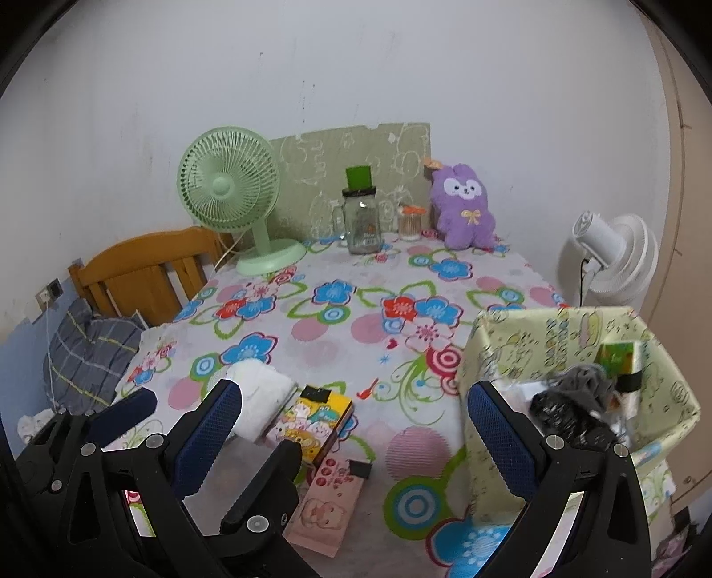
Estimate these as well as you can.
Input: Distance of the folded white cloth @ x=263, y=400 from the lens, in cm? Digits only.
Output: 25.6
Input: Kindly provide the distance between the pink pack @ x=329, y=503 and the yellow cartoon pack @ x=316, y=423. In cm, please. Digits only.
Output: 7.5
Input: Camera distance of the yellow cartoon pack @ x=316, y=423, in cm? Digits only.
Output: 22.7
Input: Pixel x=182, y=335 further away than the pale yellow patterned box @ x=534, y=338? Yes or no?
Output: Yes
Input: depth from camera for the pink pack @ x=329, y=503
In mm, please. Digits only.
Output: 175
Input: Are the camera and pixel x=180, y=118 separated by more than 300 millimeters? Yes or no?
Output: Yes
